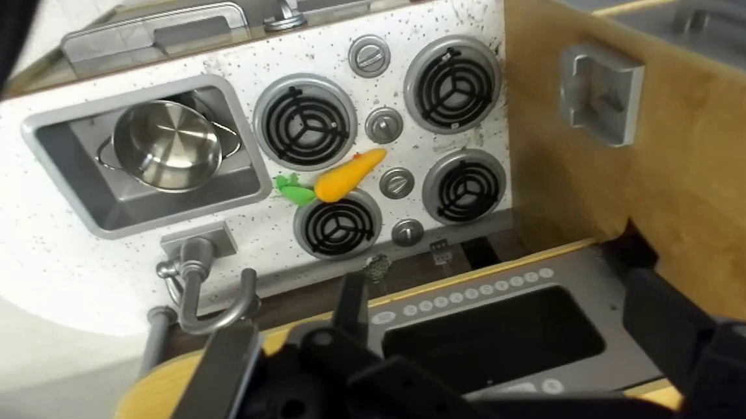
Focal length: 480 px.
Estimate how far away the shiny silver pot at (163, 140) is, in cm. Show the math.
Actual size: about 11.7 cm
Edge pixels: (152, 186), (187, 107)
Apparent size = sqrt((187 - 152)^2 + (186 - 107)^2) = 86 px
Distance = focal length * actual size / apparent size = 480 * 11.7 / 86 = 65.3 cm
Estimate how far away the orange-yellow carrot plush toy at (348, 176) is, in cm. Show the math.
Actual size: about 10.8 cm
Edge pixels: (316, 195), (384, 157)
Apparent size = sqrt((384 - 316)^2 + (195 - 157)^2) = 78 px
Distance = focal length * actual size / apparent size = 480 * 10.8 / 78 = 66.5 cm
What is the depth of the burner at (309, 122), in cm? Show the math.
Actual size: about 12.8 cm
Edge pixels: (255, 122), (356, 122)
Apparent size = 356 - 255 = 101 px
Distance = focal length * actual size / apparent size = 480 * 12.8 / 101 = 60.8 cm
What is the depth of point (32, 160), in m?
0.58
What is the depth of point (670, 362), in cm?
13.6
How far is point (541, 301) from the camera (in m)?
0.44
